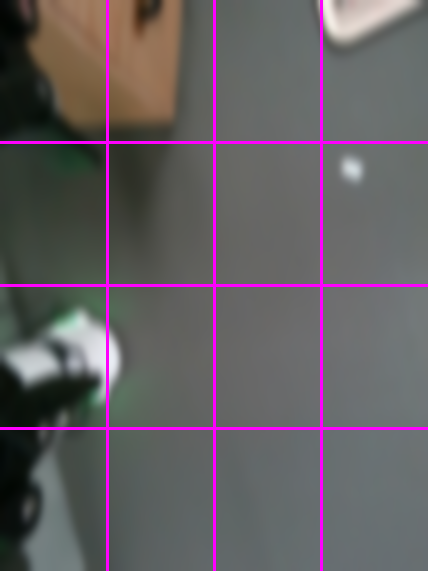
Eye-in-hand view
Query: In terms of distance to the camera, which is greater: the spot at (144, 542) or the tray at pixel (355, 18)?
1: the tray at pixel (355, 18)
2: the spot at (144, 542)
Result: 2
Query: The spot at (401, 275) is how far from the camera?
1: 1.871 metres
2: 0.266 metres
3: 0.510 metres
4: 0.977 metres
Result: 3
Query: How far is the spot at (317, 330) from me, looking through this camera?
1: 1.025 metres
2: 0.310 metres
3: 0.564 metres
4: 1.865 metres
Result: 3
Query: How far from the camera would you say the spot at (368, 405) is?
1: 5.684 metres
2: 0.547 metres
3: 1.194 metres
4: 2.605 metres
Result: 2
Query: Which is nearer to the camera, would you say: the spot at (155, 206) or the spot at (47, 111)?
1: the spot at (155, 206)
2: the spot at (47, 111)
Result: 2
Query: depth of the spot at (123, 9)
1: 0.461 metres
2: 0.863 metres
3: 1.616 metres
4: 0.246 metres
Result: 1
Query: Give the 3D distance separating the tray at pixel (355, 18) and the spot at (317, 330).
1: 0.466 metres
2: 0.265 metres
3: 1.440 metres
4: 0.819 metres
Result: 1
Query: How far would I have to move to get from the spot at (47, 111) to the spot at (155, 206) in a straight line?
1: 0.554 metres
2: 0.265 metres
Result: 1
